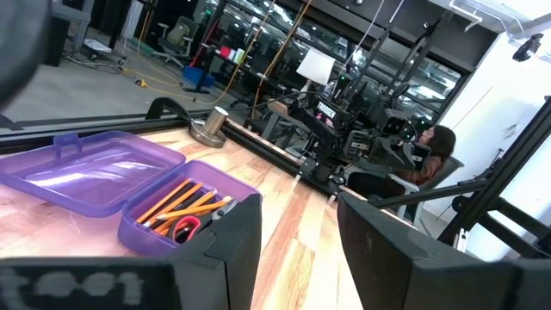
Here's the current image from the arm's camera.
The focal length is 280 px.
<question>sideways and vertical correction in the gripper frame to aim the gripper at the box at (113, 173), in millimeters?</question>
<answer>243 mm to the left, 99 mm down</answer>
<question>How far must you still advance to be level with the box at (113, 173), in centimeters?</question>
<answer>Around 26.3 cm</answer>
